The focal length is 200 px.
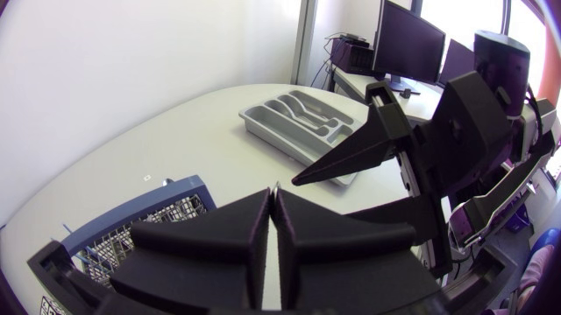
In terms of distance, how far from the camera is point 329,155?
13.0 cm

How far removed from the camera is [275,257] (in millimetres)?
307

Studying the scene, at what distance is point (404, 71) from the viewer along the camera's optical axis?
1005 mm

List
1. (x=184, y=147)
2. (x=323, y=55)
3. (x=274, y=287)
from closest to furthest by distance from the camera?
(x=274, y=287) → (x=184, y=147) → (x=323, y=55)

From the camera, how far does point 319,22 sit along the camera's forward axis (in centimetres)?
126.8

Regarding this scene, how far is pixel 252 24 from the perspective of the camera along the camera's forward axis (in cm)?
81.9

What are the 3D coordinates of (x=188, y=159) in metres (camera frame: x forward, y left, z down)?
(0.479, 0.217, 0.043)

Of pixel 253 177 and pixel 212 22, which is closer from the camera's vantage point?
pixel 253 177

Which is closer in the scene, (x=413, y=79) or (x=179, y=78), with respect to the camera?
(x=179, y=78)

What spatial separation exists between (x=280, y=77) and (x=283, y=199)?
3.988ft

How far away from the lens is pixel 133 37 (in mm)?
445

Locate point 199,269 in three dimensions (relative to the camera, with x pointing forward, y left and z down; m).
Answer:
(0.035, 0.016, 0.028)

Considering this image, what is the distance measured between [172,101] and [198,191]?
64.4cm

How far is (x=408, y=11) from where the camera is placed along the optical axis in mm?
765

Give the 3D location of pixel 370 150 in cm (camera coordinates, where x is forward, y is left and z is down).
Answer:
(11.8, -6.4, 0.5)

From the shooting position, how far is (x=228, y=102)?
0.727 metres

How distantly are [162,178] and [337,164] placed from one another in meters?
0.431

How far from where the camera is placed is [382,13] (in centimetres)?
78.4

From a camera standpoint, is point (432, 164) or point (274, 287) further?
point (274, 287)

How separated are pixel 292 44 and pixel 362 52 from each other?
0.458 m

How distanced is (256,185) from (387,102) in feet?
1.143

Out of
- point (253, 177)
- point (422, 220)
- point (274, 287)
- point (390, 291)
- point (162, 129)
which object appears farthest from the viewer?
point (162, 129)

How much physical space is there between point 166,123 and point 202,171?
27.3cm
